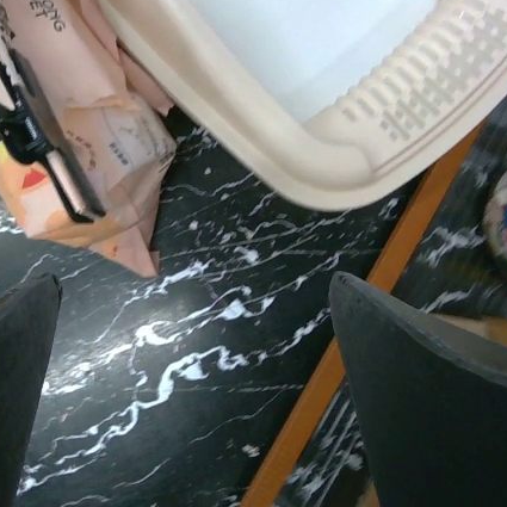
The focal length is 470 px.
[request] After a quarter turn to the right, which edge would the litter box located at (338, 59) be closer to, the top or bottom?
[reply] Bottom
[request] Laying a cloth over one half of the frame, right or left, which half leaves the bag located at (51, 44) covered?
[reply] Left
